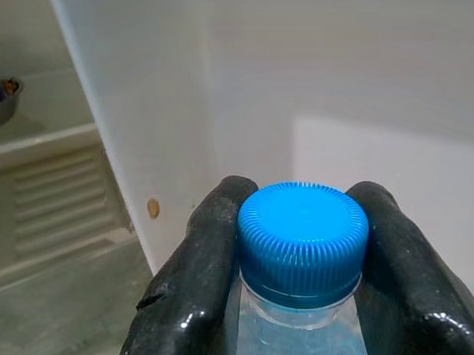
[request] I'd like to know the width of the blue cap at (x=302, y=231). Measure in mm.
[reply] 26 millimeters.
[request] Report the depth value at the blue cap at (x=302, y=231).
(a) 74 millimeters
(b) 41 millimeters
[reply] (a)
